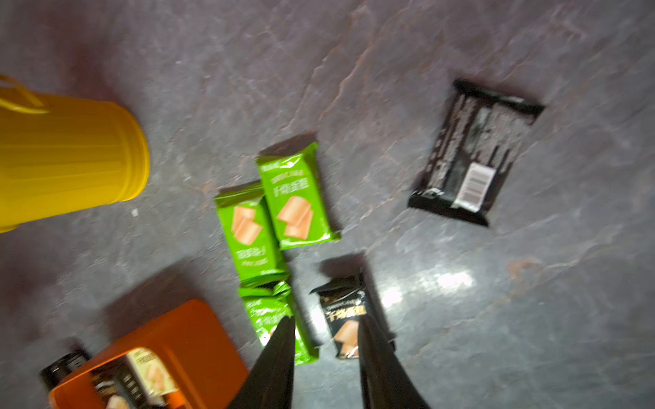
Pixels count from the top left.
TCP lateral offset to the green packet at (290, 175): Left by 3 cm.
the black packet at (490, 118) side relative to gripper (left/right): Right.
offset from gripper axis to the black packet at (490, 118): Right by 10 cm, up by 7 cm.
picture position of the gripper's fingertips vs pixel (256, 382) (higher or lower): Higher.
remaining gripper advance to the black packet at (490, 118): 8 cm.
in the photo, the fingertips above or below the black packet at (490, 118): Below.
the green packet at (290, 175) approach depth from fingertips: 10 cm.
